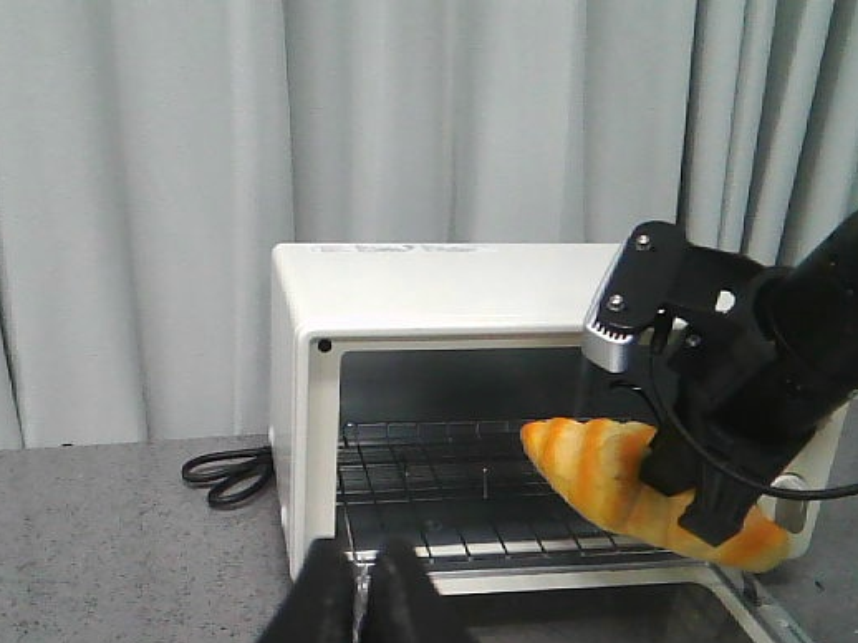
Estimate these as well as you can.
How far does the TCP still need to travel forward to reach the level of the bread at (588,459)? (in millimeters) Roughly 315 millimeters.
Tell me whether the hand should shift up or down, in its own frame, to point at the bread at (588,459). Shift down.
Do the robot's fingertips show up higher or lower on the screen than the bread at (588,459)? The robot's fingertips are lower in the picture.
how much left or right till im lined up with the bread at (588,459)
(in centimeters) It comes to 13.2 centimeters right.
